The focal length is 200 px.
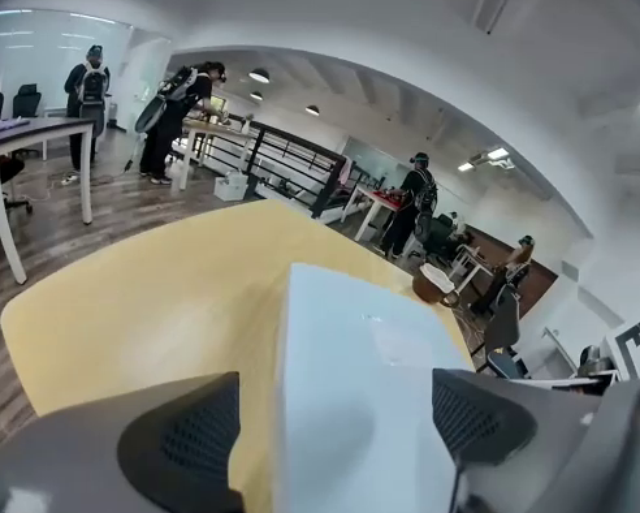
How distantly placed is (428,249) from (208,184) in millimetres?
4217

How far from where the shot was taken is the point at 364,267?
469mm

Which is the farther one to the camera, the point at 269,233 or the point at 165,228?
the point at 269,233

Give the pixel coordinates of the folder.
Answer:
(350, 392)

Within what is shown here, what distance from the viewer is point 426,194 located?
8.062 ft

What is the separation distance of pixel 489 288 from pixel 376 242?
85.98 inches

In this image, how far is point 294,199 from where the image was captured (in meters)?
3.18

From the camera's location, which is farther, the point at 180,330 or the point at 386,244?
the point at 386,244

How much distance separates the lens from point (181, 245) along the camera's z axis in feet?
0.89

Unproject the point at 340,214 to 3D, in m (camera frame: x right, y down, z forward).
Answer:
(0.378, -0.819, 3.759)

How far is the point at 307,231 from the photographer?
20.01 inches

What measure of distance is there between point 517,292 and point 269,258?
14.976 feet

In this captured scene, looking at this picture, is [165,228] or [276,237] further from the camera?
[276,237]

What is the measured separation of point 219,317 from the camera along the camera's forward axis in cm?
20.3

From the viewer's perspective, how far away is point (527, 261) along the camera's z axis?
6.977ft

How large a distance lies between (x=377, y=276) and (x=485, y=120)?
2.61 metres

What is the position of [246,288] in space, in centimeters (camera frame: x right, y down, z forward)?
(-9.9, 4.1, 25.8)

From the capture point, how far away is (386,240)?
3065 millimetres
